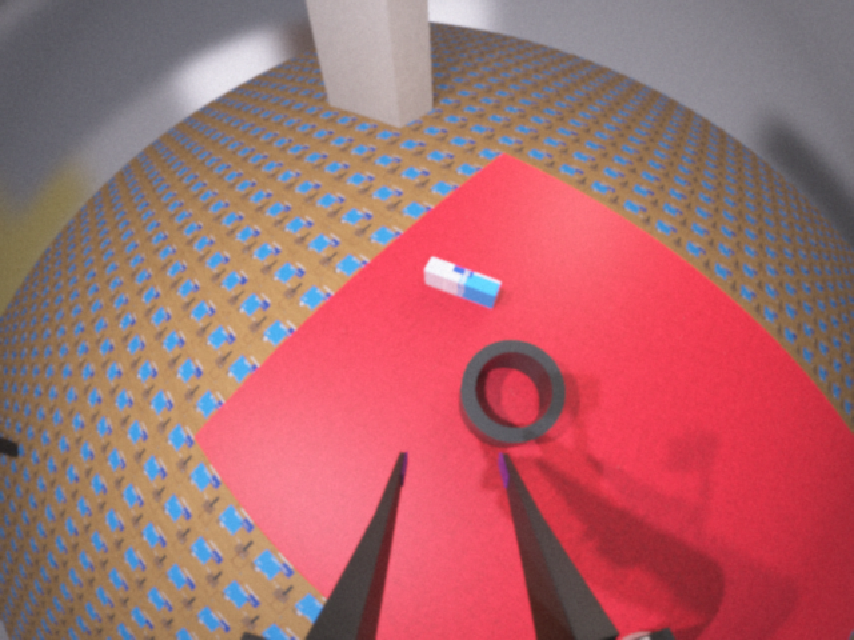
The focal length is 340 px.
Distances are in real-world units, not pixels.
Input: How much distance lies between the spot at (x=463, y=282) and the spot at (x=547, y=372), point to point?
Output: ~0.14 m.
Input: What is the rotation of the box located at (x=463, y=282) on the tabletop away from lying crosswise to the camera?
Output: ~26 deg.
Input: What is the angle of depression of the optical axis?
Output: ~62 deg.
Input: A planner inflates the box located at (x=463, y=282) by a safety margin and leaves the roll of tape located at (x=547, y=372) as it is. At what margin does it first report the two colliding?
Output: ~0.06 m.
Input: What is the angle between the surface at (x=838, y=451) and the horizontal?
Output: ~0 deg.
